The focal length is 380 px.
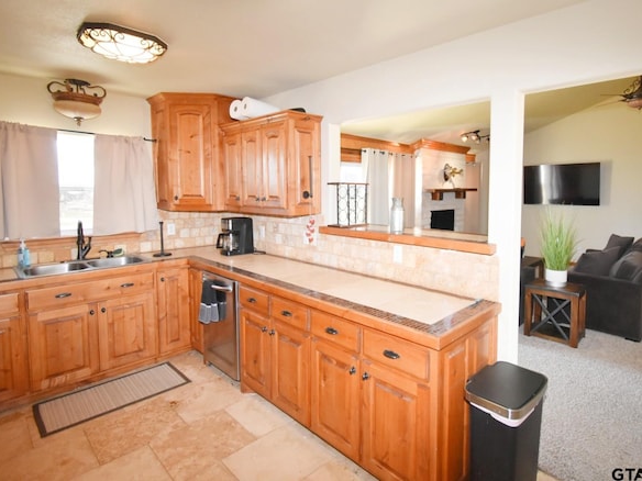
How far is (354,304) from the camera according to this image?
2095 mm

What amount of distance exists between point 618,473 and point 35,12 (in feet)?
12.7

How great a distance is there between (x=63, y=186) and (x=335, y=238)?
2.41 m

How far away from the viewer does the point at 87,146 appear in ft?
11.3

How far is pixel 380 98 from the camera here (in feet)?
8.83

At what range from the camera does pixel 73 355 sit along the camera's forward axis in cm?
293

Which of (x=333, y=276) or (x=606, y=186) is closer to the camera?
(x=333, y=276)

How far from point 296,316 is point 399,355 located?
776 mm

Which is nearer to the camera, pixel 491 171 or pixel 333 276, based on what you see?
pixel 491 171

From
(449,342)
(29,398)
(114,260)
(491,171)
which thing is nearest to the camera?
(449,342)

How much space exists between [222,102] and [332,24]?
180cm

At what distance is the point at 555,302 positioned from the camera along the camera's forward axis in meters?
3.96

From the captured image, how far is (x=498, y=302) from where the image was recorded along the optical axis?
6.99 ft

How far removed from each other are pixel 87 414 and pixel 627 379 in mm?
4036

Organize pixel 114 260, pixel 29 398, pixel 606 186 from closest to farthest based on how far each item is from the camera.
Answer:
pixel 29 398 < pixel 114 260 < pixel 606 186

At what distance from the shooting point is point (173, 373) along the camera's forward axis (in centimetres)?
322

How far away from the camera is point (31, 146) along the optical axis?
3.07 metres

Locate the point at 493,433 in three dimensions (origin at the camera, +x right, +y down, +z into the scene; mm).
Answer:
(763, 855, 1677)

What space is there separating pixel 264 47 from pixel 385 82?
0.85 meters

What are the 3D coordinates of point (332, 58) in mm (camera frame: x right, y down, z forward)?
(80, -1249, 2618)

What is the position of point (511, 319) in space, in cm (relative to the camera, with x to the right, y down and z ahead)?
(108, 44, 214)

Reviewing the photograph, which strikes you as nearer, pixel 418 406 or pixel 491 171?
pixel 418 406

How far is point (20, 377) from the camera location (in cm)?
271
